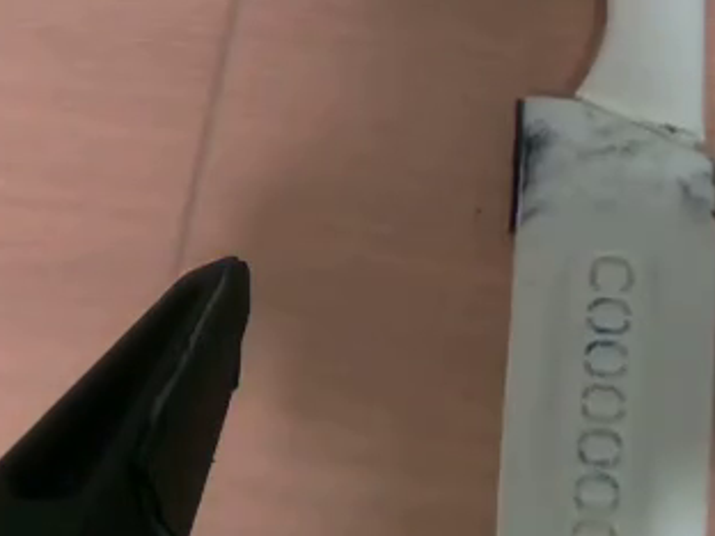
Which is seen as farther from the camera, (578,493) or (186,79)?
(186,79)

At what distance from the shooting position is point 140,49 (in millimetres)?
219

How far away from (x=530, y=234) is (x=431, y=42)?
0.221ft

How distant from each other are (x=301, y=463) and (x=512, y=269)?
0.068m

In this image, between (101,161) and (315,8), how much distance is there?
0.070 metres

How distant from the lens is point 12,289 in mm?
204

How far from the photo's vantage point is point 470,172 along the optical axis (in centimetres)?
19.0

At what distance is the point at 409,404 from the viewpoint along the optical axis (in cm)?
17.7

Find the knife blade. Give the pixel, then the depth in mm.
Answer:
(631, 411), 153 mm

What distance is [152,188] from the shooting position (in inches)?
8.09

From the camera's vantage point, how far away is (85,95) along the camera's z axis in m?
0.217

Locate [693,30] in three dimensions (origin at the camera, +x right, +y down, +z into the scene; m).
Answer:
(0.080, -0.057, 0.171)

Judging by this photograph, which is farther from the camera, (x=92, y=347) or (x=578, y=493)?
(x=92, y=347)

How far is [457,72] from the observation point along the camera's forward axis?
200 millimetres

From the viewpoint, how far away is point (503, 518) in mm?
157

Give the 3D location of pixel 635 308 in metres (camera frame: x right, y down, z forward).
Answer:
(0.061, 0.009, 0.157)

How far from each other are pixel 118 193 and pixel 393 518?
0.360 ft
